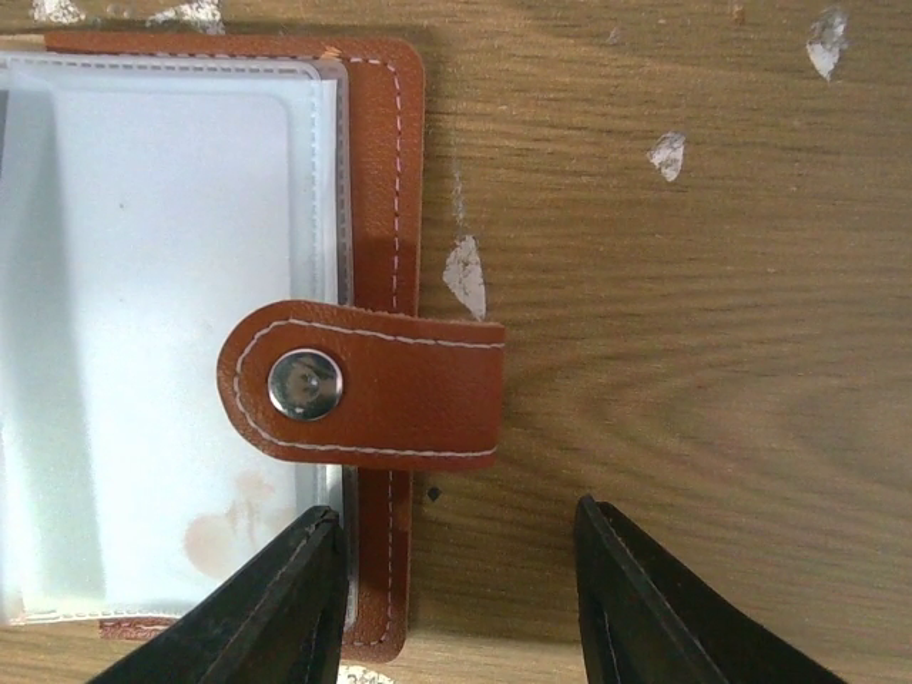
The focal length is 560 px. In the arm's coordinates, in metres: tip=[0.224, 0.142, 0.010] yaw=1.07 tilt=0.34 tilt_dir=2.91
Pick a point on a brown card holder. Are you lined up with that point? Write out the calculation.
Brown card holder: at (419, 406)
Spot straight below the gripper: (462, 527)
Offset right in the picture ≈ -0.004 m
Offset up in the picture ≈ 0.026 m
Picture right, in the arm's axes = (cos(yaw), sin(yaw)) = (cos(1.07), sin(1.07)) = (0.480, 0.877)
Picture up, in the arm's axes = (-sin(yaw), cos(yaw)) = (-0.877, 0.480)
Move = offset right × picture right + offset up × picture up = -0.004 × (0.480, 0.877) + 0.026 × (-0.877, 0.480) = (-0.025, 0.009) m
Goal = tip + move = (0.224, 0.142) + (-0.025, 0.009) = (0.199, 0.151) m
Distance to move = √((-0.025)² + 0.009²) = 0.027 m
Lined up (within 0.02 m)? 0.027 ≥ 0.02, so no
